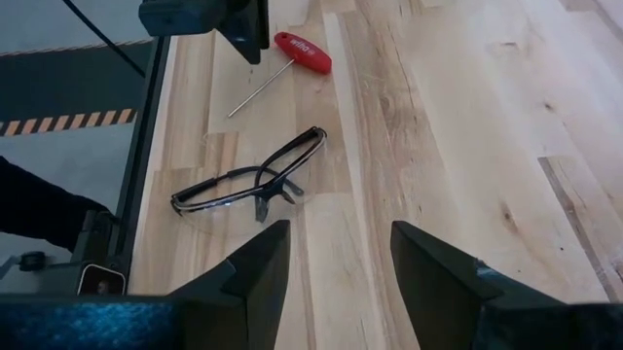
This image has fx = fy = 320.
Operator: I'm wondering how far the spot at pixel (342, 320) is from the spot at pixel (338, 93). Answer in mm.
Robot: approx 217 millimeters
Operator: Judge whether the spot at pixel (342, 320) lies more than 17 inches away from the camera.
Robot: no
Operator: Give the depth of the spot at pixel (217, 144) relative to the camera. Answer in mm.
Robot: Maybe 300 millimeters.
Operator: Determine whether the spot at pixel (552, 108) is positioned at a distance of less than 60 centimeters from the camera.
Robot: yes
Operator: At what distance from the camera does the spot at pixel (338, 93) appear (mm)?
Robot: Roughly 329 millimeters from the viewpoint.
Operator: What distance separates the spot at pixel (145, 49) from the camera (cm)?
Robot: 146.4 centimeters, roughly.
